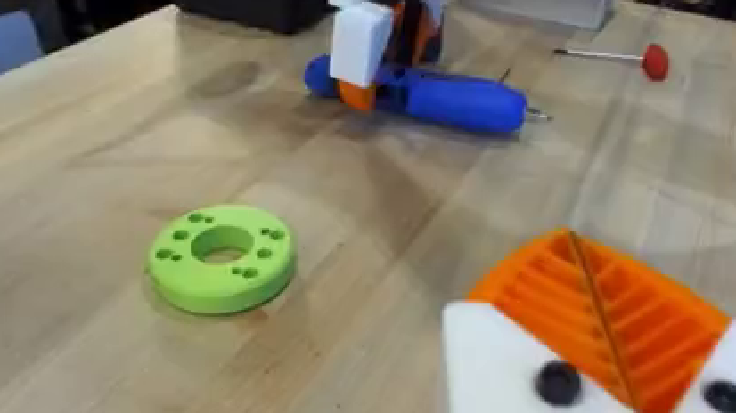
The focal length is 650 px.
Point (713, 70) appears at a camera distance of 71 cm.
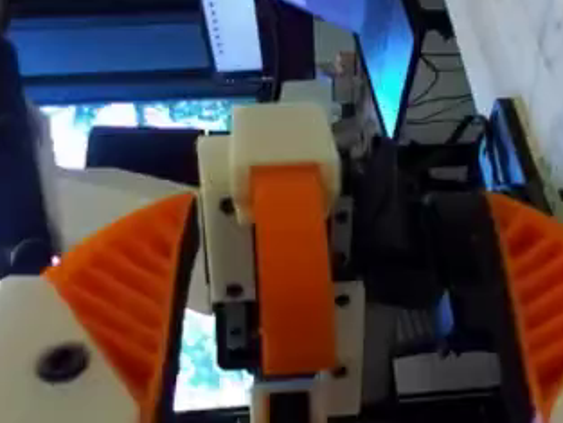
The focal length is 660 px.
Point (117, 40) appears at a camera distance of 352 cm.
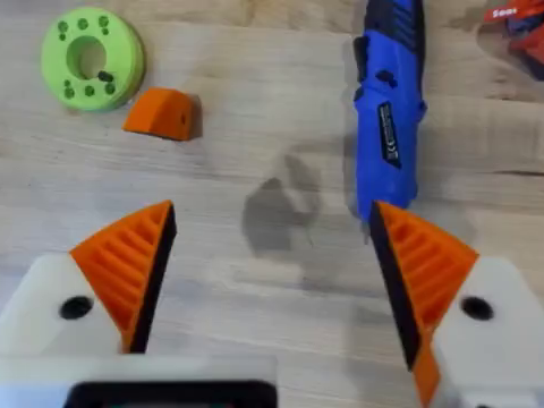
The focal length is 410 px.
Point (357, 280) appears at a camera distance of 37 cm.
